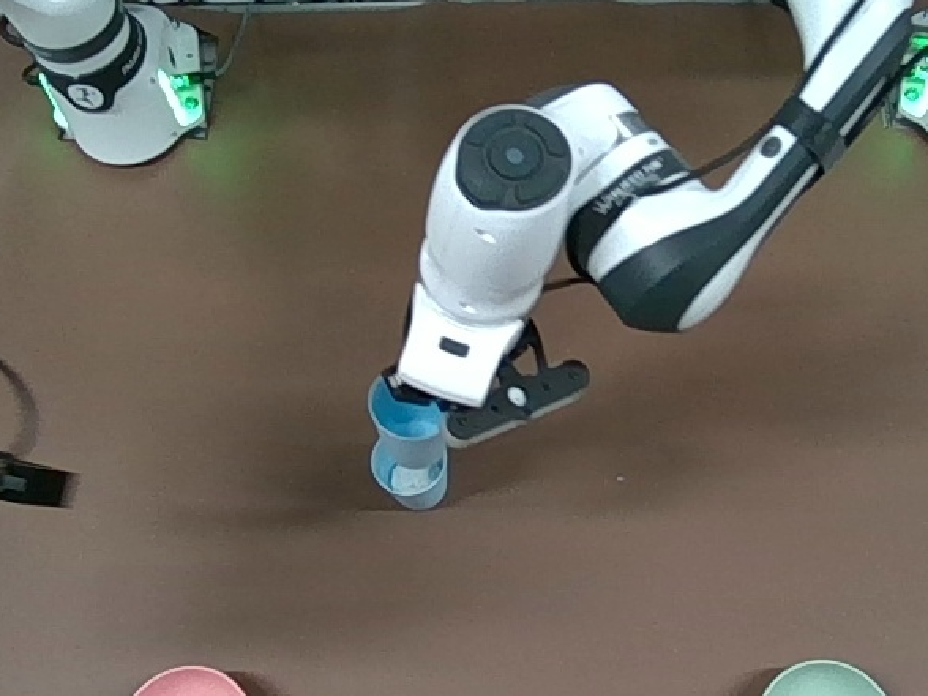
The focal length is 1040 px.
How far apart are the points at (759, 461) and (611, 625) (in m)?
0.244
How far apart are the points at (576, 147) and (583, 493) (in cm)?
53.8
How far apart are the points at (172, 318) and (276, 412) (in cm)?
18.0
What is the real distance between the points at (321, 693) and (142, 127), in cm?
70.8
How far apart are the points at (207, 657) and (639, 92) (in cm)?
83.6
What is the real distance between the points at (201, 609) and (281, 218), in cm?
48.0
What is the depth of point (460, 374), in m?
0.718
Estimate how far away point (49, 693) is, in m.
1.062
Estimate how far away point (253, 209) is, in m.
1.255
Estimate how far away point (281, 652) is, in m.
1.068
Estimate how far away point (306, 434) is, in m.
1.154
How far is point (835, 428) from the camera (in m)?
1.144
